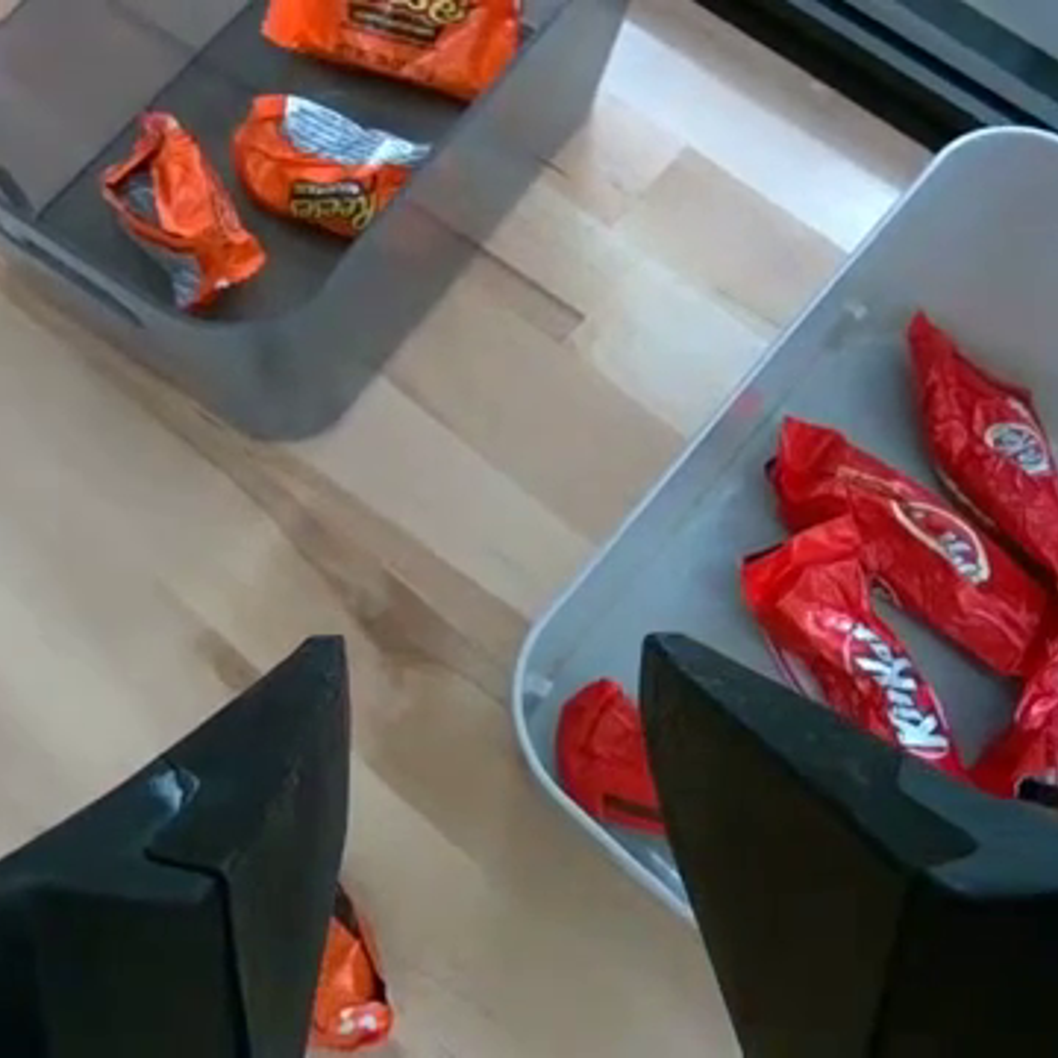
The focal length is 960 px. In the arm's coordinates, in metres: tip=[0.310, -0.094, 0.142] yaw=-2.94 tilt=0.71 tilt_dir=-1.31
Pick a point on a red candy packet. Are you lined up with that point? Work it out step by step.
Red candy packet: pixel (606, 783)
Spot straight below the gripper: (500, 787)
Offset right in the picture ~ 0.025 m
Offset up in the picture ~ -0.001 m
Picture right, in the arm's axes = (cos(yaw), sin(yaw)) = (cos(-2.94), sin(-2.94)) = (-0.980, -0.200)
Picture up, in the arm's axes = (-sin(yaw), cos(yaw)) = (0.200, -0.980)
Move = offset right * picture right + offset up * picture up = 0.025 * (-0.980, -0.200) + (-0.001) * (0.200, -0.980) = (-0.025, -0.004) m
Target = tip + move = (0.310, -0.094) + (-0.025, -0.004) = (0.285, -0.098) m
Length of the move = sqrt((-0.025)**2 + (-0.004)**2) = 0.025 m
Lined up (within 0.02 m)? 0.025 >= 0.02, so no
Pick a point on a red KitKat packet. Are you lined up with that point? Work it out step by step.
Red KitKat packet: pixel (953, 577)
Spot straight below the gripper: (500, 787)
Offset right in the picture ~ 0.118 m
Offset up in the picture ~ 0.050 m
Picture right, in the arm's axes = (cos(yaw), sin(yaw)) = (cos(-2.94), sin(-2.94)) = (-0.980, -0.200)
Picture up, in the arm's axes = (-sin(yaw), cos(yaw)) = (0.200, -0.980)
Move = offset right * picture right + offset up * picture up = 0.118 * (-0.980, -0.200) + 0.050 * (0.200, -0.980) = (-0.106, -0.073) m
Target = tip + move = (0.310, -0.094) + (-0.106, -0.073) = (0.204, -0.167) m
Length of the move = sqrt((-0.106)**2 + (-0.073)**2) = 0.129 m
Lined up (within 0.02 m)? 0.129 >= 0.02, so no
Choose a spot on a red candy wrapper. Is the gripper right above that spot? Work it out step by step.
Red candy wrapper: pixel (985, 436)
Spot straight below the gripper: (500, 787)
Offset right in the picture ~ 0.134 m
Offset up in the picture ~ 0.089 m
Picture right, in the arm's axes = (cos(yaw), sin(yaw)) = (cos(-2.94), sin(-2.94)) = (-0.980, -0.200)
Picture up, in the arm's axes = (-sin(yaw), cos(yaw)) = (0.200, -0.980)
Move = offset right * picture right + offset up * picture up = 0.134 * (-0.980, -0.200) + 0.089 * (0.200, -0.980) = (-0.114, -0.114) m
Target = tip + move = (0.310, -0.094) + (-0.114, -0.114) = (0.196, -0.208) m
Length of the move = sqrt((-0.114)**2 + (-0.114)**2) = 0.161 m
Lined up (within 0.02 m)? 0.161 >= 0.02, so no
